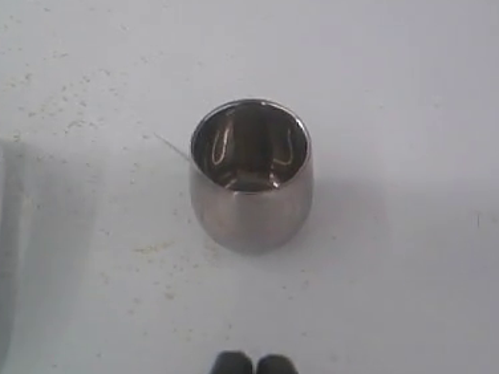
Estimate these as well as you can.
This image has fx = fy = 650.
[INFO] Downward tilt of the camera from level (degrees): 55°
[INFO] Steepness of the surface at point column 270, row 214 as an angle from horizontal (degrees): 89°
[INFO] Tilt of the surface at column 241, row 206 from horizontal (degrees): 90°
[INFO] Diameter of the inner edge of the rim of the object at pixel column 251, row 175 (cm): 6 cm
